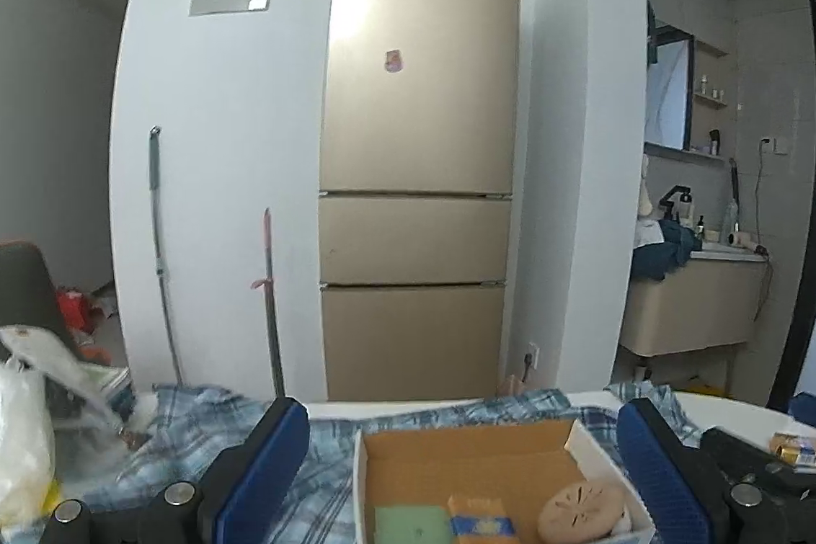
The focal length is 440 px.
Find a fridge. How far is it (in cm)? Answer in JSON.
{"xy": [417, 140], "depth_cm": 111.3}
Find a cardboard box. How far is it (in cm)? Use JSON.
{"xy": [521, 466], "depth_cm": 44.3}
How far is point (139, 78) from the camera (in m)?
1.239
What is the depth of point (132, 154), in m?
1.311
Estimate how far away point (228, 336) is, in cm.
158.9
